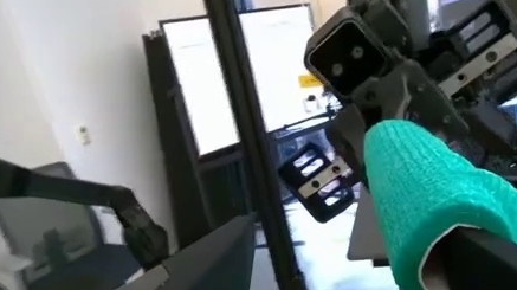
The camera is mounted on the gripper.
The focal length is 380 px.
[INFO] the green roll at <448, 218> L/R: right
